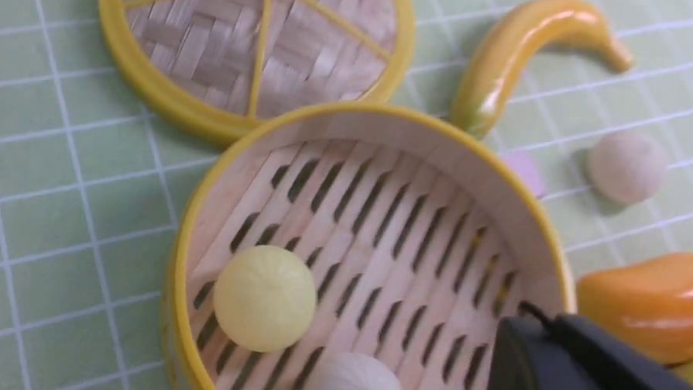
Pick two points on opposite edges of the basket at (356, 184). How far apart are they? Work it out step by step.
True span ~ 22.0 cm
Edges: (165, 284), (571, 282)
Span in the image = sqrt((571 - 165)**2 + (284 - 282)**2) = 406 px
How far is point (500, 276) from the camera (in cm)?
41.6
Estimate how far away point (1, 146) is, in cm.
41.9
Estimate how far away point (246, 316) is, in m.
0.350
